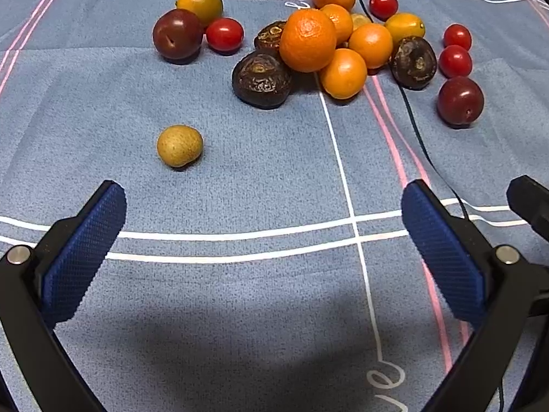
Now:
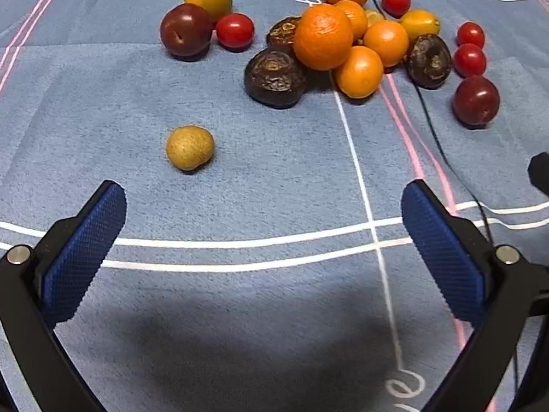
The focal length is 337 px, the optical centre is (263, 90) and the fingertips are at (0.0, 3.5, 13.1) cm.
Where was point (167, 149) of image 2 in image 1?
[158, 147]
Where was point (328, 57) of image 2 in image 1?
[311, 60]
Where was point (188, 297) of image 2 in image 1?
[176, 287]
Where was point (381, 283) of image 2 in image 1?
[361, 276]
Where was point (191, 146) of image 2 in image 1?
[181, 144]
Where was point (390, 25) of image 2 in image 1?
[376, 28]
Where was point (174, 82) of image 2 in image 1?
[166, 85]
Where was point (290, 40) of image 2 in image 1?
[277, 44]
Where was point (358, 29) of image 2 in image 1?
[343, 33]
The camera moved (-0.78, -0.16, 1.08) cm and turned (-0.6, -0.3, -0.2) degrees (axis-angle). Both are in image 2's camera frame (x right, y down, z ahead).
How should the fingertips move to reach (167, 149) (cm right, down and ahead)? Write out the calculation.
In image 1: (158, 147)
Lens distortion: small
Without the rotation = (158, 147) rotated by (0.6, 0.3, 0.2) degrees = (160, 143)
Parallax in x = 160 − 167 = -7 px, too small to triangulate
Estimated depth ≈ 18.7 cm
Right of the camera ≈ -5.6 cm
Down from the camera ≈ 3.4 cm
From the fingertips = (right, down, depth) − fingertips = (-5.6, 3.4, 18.7) − (0.0, 3.5, 13.1) = (-5.6, -0.1, 5.6) cm
Between the fingers? no
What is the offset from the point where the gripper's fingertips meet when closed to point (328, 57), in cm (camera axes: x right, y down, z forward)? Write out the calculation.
In image 1: (311, 60)
Lens distortion: small
Without the rotation = (311, 60) rotated by (0.6, 0.3, 0.2) degrees = (313, 57)
Parallax in x = 313 − 328 = -15 px
Pixels from centre = 313 − 263 = 50 px
Depth = (focal length × move right − pixels from centre × move ahead) / parallax = (337 × (-0.78) − 50 × 1.08) / (-15) = (-262.86 − 54) / (-15) = -316.86 / (-15) = 21.1 cm
Right of the camera = (x − centre x) × depth / focal length = (328 − 263) × 21.1 / 337 = 4.1 cm
Down from the camera = (y − centre y) × depth / focal length = (57 − 90) × 21.1 / 337 = -2.1 cm
From the fingertips = (right, down, depth) − fingertips = (4.1, -2.1, 21.1) − (0.0, 3.5, 13.1) = (4.1, -5.6, 8.0) cm
Between the fingers? no
